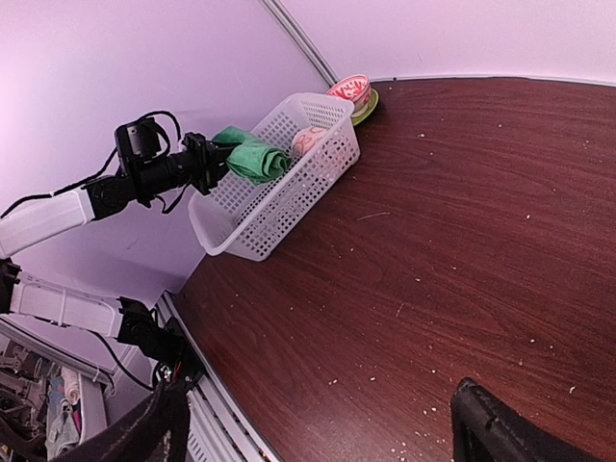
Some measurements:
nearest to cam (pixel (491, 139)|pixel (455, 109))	pixel (491, 139)
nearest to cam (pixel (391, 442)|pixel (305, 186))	pixel (391, 442)
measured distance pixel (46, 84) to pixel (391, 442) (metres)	0.852
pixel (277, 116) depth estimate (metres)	0.700
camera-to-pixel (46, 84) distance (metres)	0.477
